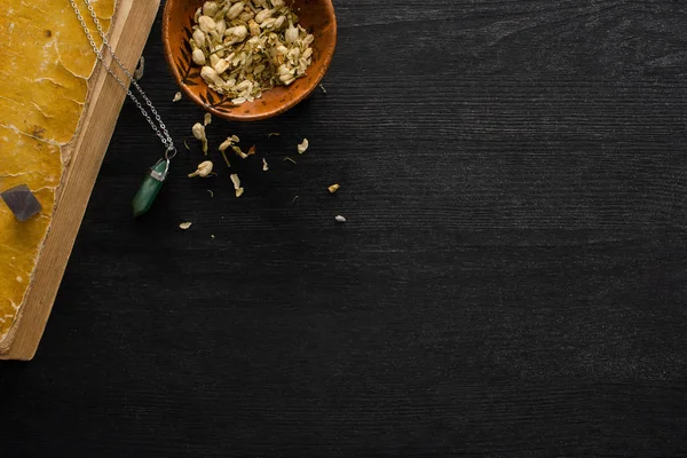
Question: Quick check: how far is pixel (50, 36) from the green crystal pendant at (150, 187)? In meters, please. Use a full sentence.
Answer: Pixel (50, 36) and the green crystal pendant at (150, 187) are 0.096 m apart.

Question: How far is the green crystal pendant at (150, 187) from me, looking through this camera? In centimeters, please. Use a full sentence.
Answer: Seen from the camera, the green crystal pendant at (150, 187) lies at a depth of 56.5 cm.

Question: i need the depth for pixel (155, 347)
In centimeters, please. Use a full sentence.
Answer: The distance between the lens and pixel (155, 347) is 58.0 cm.

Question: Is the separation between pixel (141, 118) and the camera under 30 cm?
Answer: No

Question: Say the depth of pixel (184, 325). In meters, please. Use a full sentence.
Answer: Pixel (184, 325) lies at roughly 0.580 m from the camera.

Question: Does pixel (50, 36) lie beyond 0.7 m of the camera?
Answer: No

